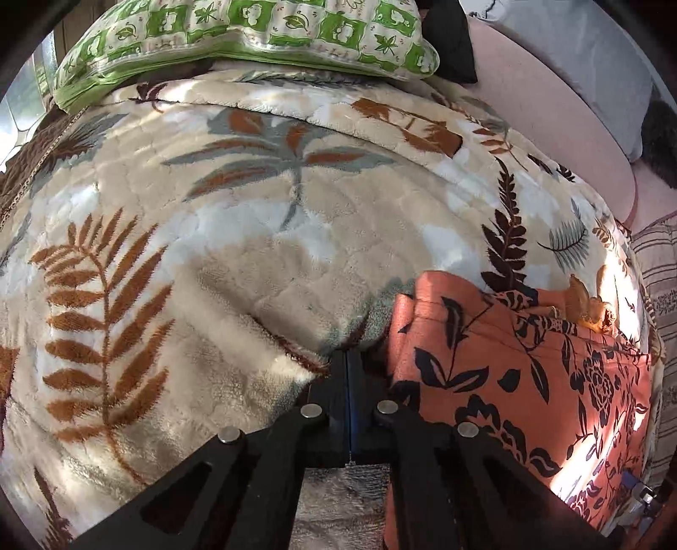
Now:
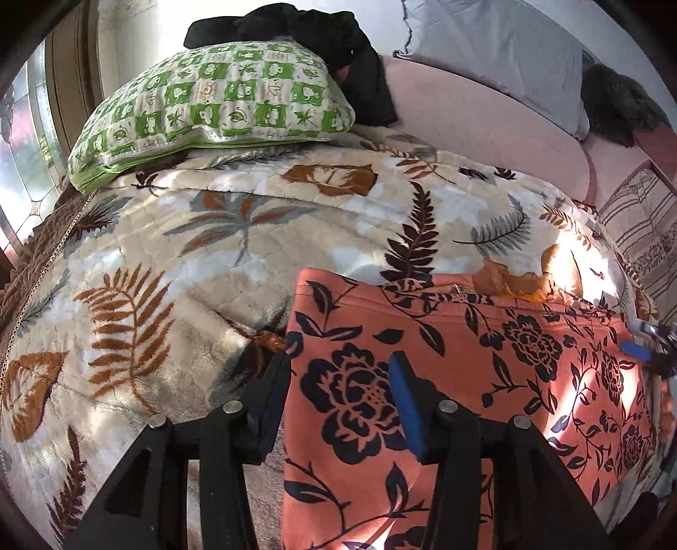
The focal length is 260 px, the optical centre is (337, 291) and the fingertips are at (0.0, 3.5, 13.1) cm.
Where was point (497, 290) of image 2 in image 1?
[580, 318]
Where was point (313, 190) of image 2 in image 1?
[395, 135]
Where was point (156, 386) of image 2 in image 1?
[152, 448]
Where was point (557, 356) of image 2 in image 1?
[611, 399]
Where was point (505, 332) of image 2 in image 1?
[585, 371]
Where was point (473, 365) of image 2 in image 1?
[565, 413]
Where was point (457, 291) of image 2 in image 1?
[554, 315]
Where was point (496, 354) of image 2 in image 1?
[580, 398]
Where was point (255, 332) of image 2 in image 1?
[322, 359]
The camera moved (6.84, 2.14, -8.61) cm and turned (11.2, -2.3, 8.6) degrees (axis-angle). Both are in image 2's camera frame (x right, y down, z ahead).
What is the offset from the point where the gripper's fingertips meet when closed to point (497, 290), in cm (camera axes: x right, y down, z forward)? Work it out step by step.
Match in image 1: (580, 318)
Lens distortion: too large to triangulate
Depth ≈ 23.3 cm
Right of the camera ≈ 16.6 cm
Down from the camera ≈ 0.0 cm
From the fingertips = (right, down, depth) - fingertips = (16.6, 0.0, 23.3) - (0.0, 3.5, 13.1) = (16.6, -3.5, 10.2) cm
Between the fingers? no
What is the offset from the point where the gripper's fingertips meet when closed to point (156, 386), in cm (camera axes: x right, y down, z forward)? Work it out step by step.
Match in image 1: (152, 448)
Lens distortion: too large to triangulate
Depth ≈ 15.0 cm
Right of the camera ≈ -13.5 cm
Down from the camera ≈ 7.1 cm
From the fingertips = (right, down, depth) - fingertips = (-13.5, 7.1, 15.0) - (0.0, 3.5, 13.1) = (-13.5, 3.6, 1.9) cm
Between the fingers? no
